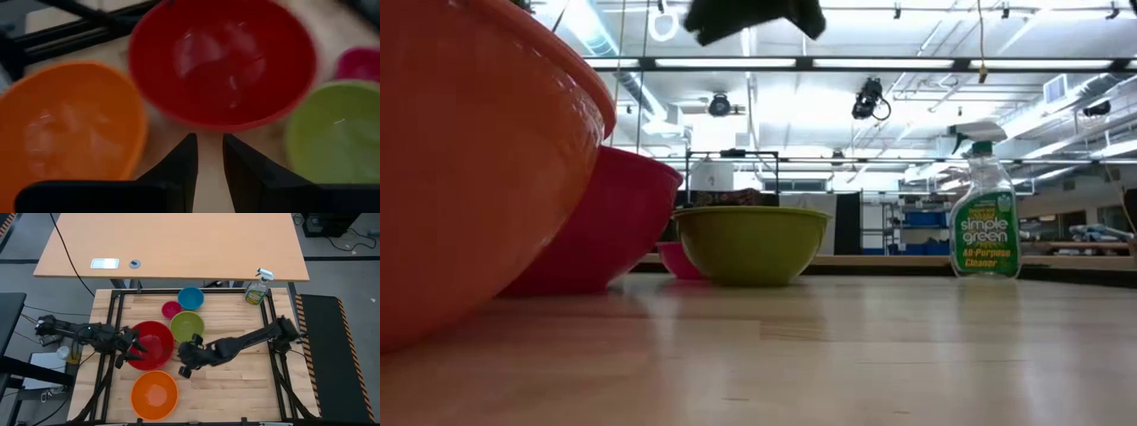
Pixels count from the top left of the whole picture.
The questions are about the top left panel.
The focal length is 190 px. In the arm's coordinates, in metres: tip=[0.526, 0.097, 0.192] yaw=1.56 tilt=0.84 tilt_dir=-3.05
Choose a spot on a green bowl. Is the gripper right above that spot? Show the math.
Green bowl: at (336, 130)
Where the gripper would land: (213, 180)
Error right in the image ~ 0.195 m
Error up in the image ~ 0.072 m
Image right, in the arm's axes = (cos(yaw), sin(yaw)) = (cos(1.56), sin(1.56)) = (0.011, 1.000)
Image up, in the arm's axes = (-sin(yaw), cos(yaw)) = (-1.000, 0.011)
Move = error right * image right + error up * image up = 0.195 * (0.011, 1.000) + 0.072 * (-1.000, 0.011) = (-0.070, 0.196) m
Goal = tip + move = (0.526, 0.097) + (-0.070, 0.196) = (0.456, 0.293) m
Distance to move = sqrt((-0.070)**2 + 0.196**2) = 0.208 m
Lined up (within 0.02 m)? 0.208 >= 0.02, so no
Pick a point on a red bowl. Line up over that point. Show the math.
Red bowl: at (222, 65)
Where the gripper would land: (213, 180)
Error right in the image ~ 0.025 m
Error up in the image ~ 0.181 m
Image right, in the arm's axes = (cos(yaw), sin(yaw)) = (cos(1.56), sin(1.56)) = (0.011, 1.000)
Image up, in the arm's axes = (-sin(yaw), cos(yaw)) = (-1.000, 0.011)
Move = error right * image right + error up * image up = 0.025 * (0.011, 1.000) + 0.181 * (-1.000, 0.011) = (-0.181, 0.027) m
Goal = tip + move = (0.526, 0.097) + (-0.181, 0.027) = (0.345, 0.124) m
Distance to move = sqrt((-0.181)**2 + 0.027**2) = 0.183 m
Lined up before the move (within 0.02 m)? 0.183 >= 0.02, so no
